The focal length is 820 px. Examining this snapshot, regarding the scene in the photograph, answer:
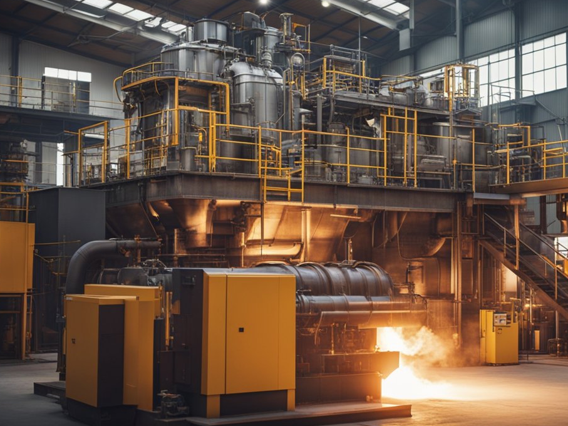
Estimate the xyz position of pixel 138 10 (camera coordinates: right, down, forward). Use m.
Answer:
(-6.40, -8.90, 36.35)

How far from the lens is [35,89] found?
3327cm

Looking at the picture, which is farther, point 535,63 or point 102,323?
point 535,63

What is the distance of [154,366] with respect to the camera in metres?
11.7

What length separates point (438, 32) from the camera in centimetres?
3874

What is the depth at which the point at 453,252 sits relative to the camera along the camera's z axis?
21.7 m

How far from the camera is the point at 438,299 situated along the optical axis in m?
21.6

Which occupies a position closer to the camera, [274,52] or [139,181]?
[139,181]

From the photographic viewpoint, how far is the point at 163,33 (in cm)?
3799

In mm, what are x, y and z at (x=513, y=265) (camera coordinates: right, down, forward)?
(6032, 1390, 21483)

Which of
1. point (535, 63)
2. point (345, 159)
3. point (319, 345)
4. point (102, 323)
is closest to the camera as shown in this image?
point (102, 323)

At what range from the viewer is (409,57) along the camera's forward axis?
1612 inches

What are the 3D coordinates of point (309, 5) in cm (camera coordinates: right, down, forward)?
(110, -909, 3600)

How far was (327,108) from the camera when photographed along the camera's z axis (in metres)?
22.2

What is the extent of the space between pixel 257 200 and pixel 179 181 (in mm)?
1892

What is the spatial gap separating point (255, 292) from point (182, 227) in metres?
7.52

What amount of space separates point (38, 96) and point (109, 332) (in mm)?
26245

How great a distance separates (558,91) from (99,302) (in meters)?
26.7

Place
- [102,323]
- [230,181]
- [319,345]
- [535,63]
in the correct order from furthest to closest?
1. [535,63]
2. [230,181]
3. [319,345]
4. [102,323]

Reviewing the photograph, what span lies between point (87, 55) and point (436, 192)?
24.0 m

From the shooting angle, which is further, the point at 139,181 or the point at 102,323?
the point at 139,181

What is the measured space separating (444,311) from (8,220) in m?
12.2

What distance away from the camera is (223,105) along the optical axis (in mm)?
21346
